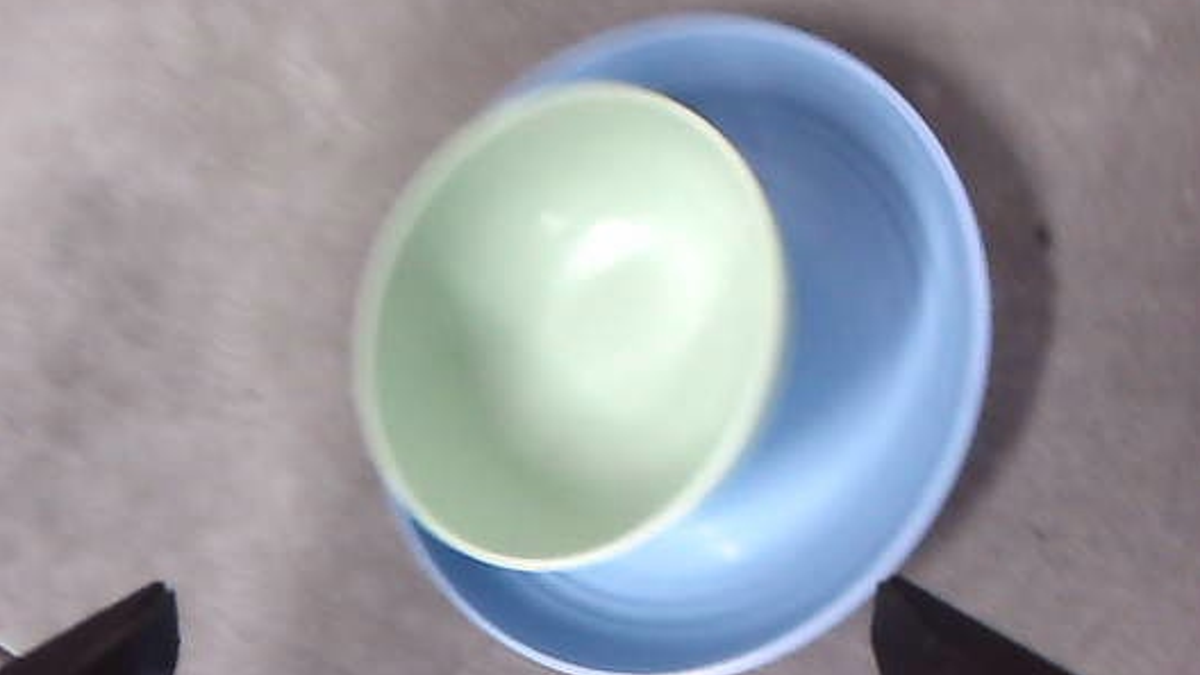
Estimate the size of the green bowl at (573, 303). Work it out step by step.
True size ≈ 13.3 cm
Edges: (570, 87), (570, 564)
Apparent size = 564 − 87 = 477 px
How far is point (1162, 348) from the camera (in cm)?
25.2
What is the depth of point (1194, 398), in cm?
24.6
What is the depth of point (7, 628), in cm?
49.4
